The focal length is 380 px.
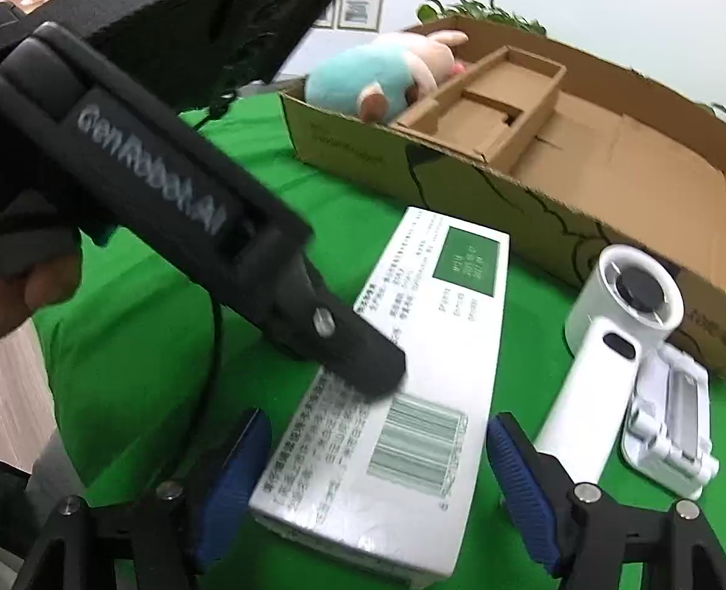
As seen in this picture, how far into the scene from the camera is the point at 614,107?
1.238 ft

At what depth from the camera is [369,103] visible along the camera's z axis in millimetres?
263

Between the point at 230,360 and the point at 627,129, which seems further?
the point at 627,129

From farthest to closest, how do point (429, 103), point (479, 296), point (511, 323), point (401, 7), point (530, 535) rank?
point (401, 7) > point (429, 103) > point (511, 323) > point (479, 296) > point (530, 535)

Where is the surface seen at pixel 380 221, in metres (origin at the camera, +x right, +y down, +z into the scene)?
(0.012, -0.052, 0.262)

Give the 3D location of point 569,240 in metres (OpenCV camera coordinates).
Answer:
(0.127, -0.035, 0.208)

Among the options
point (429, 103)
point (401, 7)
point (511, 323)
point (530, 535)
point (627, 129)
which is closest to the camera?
point (530, 535)

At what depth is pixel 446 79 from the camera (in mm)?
312

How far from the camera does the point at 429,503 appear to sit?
89mm

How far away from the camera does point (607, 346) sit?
0.484 feet

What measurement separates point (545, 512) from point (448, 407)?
0.05 meters

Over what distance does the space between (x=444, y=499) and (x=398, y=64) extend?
30.2 centimetres

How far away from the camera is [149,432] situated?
5.70 inches

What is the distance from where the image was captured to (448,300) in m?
0.14

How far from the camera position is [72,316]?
184mm

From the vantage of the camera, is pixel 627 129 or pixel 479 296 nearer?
pixel 479 296

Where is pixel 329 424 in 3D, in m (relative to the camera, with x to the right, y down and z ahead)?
(-0.010, 0.038, 0.106)

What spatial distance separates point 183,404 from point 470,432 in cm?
12.7

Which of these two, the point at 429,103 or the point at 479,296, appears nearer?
the point at 479,296

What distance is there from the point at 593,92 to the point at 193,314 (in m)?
0.53

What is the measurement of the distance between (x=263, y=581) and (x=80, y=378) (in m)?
0.14

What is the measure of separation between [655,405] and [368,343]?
0.16m

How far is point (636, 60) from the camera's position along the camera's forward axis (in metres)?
0.80
